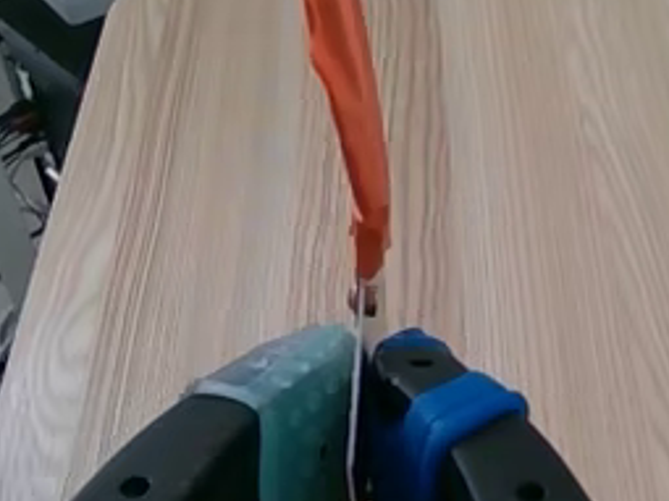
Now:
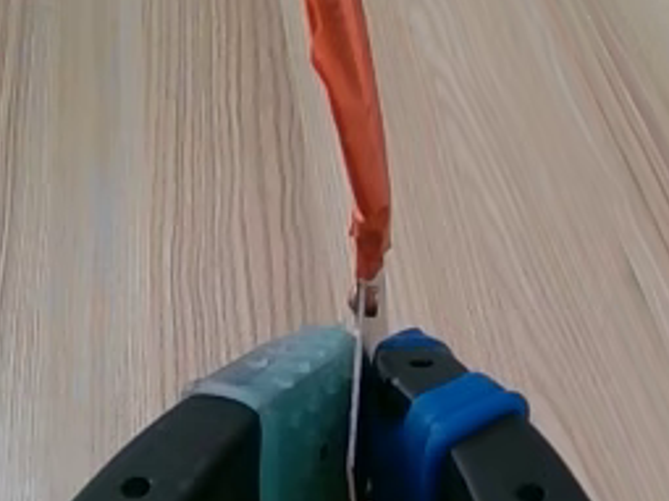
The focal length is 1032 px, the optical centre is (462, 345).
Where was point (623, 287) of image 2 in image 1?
out of view
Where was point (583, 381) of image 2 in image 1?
out of view
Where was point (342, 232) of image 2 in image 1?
[479, 258]
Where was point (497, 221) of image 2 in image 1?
[632, 266]
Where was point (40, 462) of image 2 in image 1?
hidden
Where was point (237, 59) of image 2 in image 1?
[393, 78]
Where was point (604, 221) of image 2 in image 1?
out of view
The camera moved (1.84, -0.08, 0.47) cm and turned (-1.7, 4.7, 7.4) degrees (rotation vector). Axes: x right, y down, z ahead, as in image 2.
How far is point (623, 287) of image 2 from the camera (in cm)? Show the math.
In image 1: out of view, so can't triangulate
Depth ≈ 47.7 cm
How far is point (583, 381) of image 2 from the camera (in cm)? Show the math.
In image 1: out of view, so can't triangulate
Depth ≈ 44.3 cm
